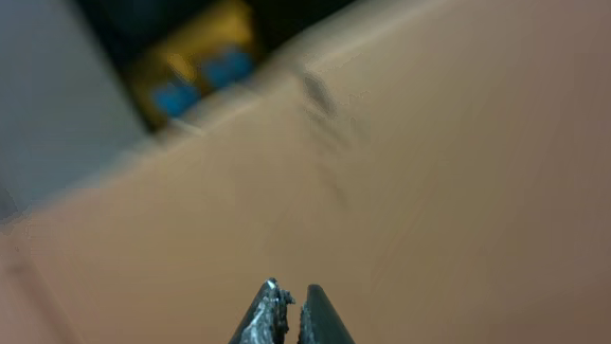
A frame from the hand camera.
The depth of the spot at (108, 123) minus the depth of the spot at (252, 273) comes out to 2193 mm.
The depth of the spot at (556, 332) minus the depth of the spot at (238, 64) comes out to -1957 mm.
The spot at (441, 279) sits 590 mm from the camera.
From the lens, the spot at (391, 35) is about 500 mm away.
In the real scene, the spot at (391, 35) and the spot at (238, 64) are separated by 2195 mm, point to point.
